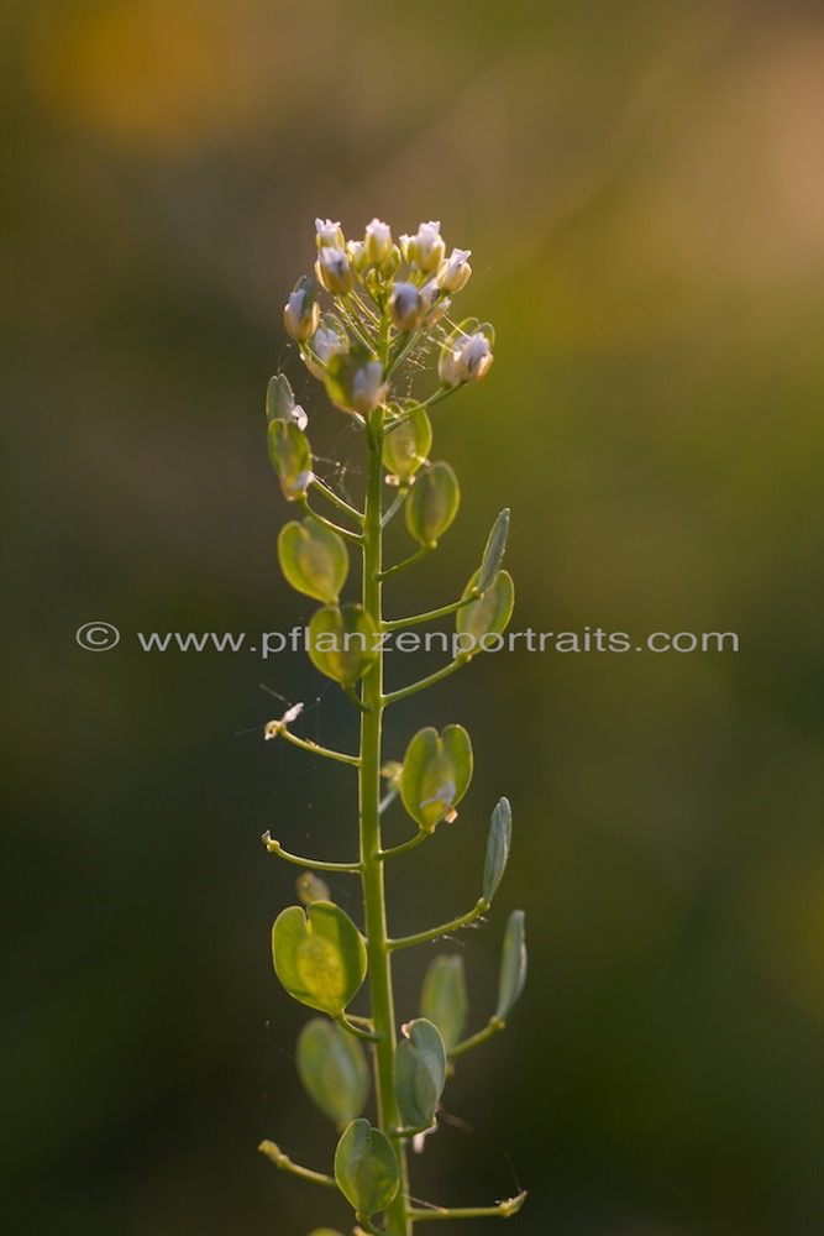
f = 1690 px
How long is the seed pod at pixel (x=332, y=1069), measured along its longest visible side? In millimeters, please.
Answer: 11 mm
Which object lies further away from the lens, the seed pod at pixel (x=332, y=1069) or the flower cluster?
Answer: the seed pod
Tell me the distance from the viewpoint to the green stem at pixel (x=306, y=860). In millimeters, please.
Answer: 131 mm
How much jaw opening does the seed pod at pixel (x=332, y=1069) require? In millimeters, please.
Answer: 7 mm
